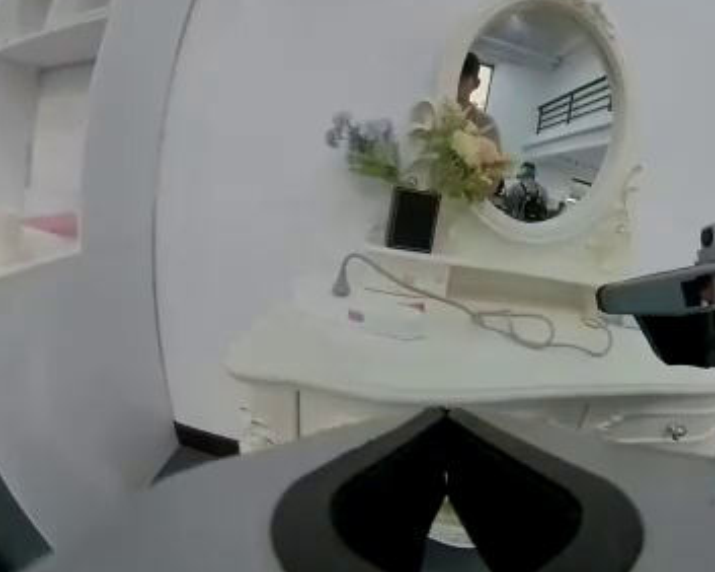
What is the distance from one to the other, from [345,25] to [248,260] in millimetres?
673

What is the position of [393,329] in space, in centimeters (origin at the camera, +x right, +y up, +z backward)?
(5.5, -6.8, -47.3)

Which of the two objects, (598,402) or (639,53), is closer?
(598,402)

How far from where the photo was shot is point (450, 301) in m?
0.607

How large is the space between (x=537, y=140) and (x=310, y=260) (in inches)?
27.77

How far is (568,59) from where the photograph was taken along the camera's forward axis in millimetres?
589

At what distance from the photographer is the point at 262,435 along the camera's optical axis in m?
0.411

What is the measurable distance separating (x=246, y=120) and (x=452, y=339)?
2.460ft

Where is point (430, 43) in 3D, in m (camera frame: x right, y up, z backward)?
(0.148, 0.609, -0.622)

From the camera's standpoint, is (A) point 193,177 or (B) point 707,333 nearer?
(B) point 707,333

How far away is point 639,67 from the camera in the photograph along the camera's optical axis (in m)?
0.502

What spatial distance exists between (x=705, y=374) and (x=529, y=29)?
3.089 ft

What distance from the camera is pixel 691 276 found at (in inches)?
5.21

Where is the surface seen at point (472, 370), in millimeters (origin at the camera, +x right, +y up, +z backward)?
(151, -117, -388)

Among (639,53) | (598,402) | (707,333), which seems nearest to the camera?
(707,333)

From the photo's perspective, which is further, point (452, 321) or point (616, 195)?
point (616, 195)

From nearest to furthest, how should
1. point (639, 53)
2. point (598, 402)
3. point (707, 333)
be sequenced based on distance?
point (707, 333) → point (598, 402) → point (639, 53)

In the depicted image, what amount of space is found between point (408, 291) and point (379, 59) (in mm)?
580

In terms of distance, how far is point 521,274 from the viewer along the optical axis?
623mm

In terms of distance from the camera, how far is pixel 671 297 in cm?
14.3

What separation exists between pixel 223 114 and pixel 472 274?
774 millimetres

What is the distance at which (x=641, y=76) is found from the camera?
509 mm

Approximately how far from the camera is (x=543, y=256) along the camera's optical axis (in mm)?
698
